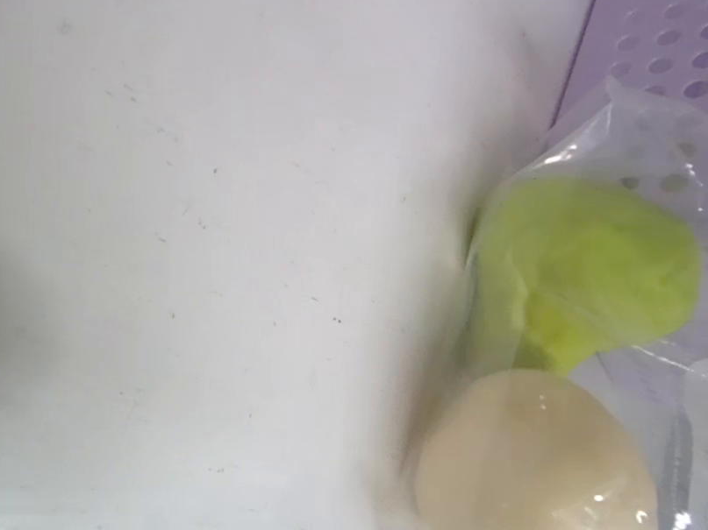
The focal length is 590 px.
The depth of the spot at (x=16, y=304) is 107 mm.
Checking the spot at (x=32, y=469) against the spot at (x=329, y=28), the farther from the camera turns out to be the spot at (x=329, y=28).
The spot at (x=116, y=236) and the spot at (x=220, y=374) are 50 mm apart.
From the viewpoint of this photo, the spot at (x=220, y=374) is 157 mm away.
